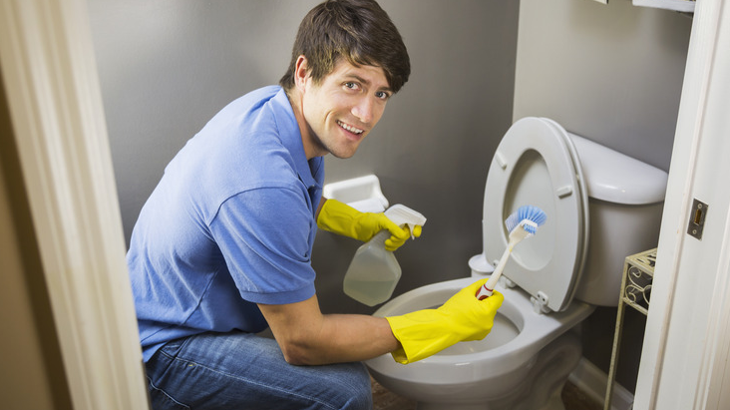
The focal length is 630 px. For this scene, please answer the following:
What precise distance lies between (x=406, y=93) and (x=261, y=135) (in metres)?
0.71

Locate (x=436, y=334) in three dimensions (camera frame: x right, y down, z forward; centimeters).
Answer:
(14, 25, 125)

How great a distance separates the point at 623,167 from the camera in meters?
1.39

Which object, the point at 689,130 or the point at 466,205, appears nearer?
the point at 689,130

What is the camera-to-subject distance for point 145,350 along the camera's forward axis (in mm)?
1211

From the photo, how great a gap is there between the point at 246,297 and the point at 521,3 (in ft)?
3.88

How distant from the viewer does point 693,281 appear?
3.03 ft

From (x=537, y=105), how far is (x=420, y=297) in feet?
2.13

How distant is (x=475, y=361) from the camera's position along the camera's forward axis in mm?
1381

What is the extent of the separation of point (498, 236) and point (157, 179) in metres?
0.88

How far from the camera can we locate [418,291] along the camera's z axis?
167 centimetres

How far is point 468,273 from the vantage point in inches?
83.8

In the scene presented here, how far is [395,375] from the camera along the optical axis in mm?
1378

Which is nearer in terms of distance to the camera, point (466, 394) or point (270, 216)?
point (270, 216)

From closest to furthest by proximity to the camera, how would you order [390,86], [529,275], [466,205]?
[390,86]
[529,275]
[466,205]

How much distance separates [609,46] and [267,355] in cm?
105

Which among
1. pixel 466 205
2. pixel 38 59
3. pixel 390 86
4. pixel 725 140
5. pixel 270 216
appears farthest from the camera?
pixel 466 205

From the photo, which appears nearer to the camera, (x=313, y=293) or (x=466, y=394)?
(x=313, y=293)

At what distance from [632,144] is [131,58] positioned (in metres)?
1.17

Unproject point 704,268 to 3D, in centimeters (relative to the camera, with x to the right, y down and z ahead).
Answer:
(48, 9, 90)

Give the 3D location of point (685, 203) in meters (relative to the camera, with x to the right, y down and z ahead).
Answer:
(0.46, 0.00, 0.91)

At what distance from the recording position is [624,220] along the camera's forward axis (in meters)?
1.36

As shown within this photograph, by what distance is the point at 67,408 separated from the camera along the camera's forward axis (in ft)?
1.83
